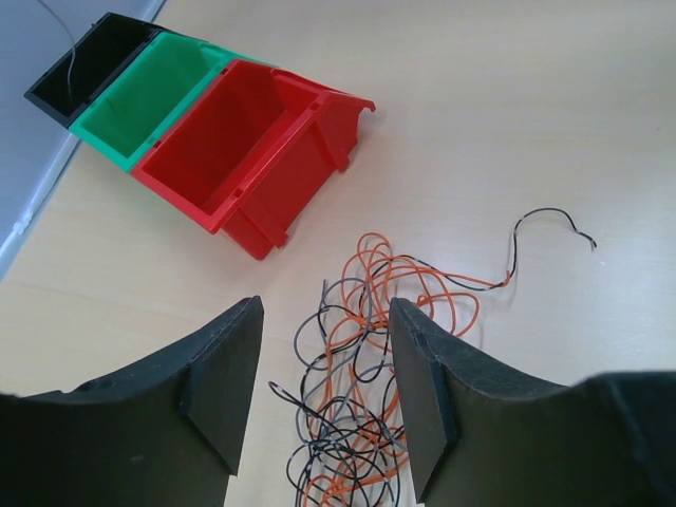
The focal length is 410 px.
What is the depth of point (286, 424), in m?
0.30
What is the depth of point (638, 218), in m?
0.29
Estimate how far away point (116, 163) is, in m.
0.36
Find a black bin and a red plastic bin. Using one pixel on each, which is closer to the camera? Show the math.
Black bin: pixel (116, 39), depth ≈ 50.0 cm
Red plastic bin: pixel (249, 153), depth ≈ 42.6 cm
Compare the depths: 42.6 < 50.0
Closer: red plastic bin
